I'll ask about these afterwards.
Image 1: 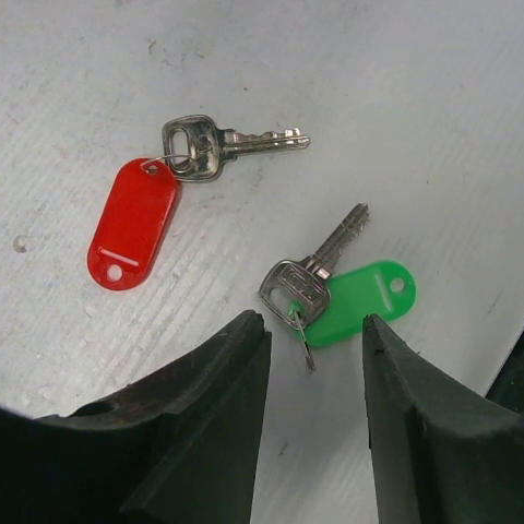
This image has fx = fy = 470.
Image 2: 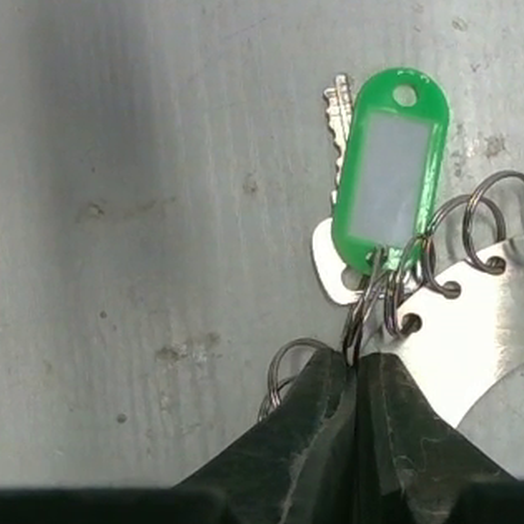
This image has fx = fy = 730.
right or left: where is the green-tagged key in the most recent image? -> right
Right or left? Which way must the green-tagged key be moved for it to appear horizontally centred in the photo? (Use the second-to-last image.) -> left
